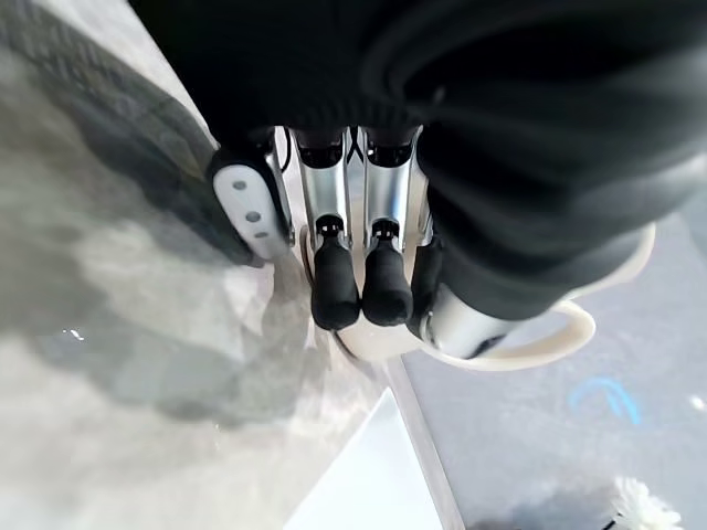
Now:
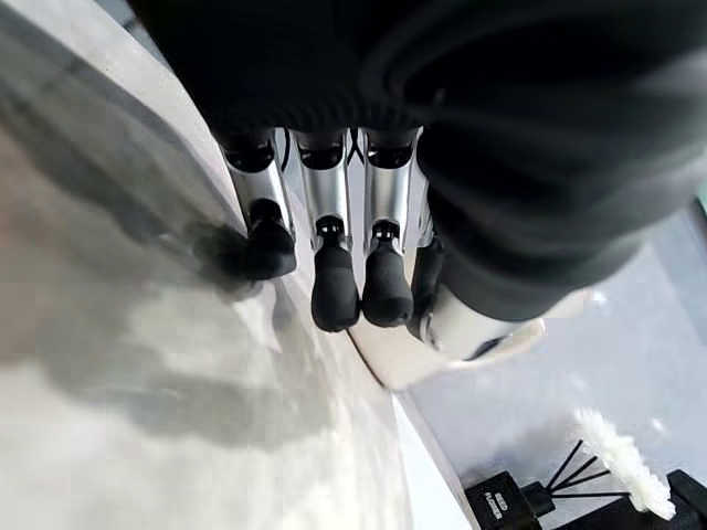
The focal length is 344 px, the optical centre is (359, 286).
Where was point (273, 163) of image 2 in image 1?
on the gripper
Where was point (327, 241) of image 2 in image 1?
on the gripper
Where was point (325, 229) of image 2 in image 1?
on the gripper
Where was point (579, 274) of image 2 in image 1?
on the gripper
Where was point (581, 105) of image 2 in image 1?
on the gripper
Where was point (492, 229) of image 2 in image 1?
on the gripper
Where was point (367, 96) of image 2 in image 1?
on the gripper
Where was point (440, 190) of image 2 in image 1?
on the gripper
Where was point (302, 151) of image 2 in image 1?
on the gripper
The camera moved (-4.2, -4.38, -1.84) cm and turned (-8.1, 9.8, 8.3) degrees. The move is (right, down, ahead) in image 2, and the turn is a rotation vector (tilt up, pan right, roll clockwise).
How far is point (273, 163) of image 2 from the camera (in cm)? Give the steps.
Match in image 1: it moves with the camera, so can't triangulate
Estimated depth ≈ 11.7 cm
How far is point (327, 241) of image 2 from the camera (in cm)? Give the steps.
Match in image 1: it moves with the camera, so can't triangulate
Estimated depth ≈ 13.8 cm
